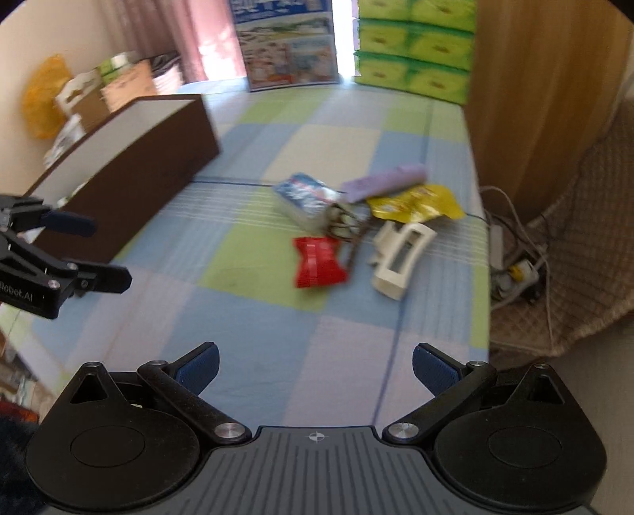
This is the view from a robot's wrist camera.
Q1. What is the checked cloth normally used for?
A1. Covering and protecting a table.

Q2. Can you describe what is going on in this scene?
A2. A robot gripper faces a table covered with a pastel checked cloth, with a small cluster of colourful items on it. A brown box and a stack of green drawers or boxes sit around the edges of the table. Part of another black robot arm comes in from the left.

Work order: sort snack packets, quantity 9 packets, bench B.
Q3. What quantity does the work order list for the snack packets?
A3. 9 packets

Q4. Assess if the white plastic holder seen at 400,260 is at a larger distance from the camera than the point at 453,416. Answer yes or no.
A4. yes

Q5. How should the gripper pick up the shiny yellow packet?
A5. Pinch it gently so the soft wrapper isn't crushed or torn.

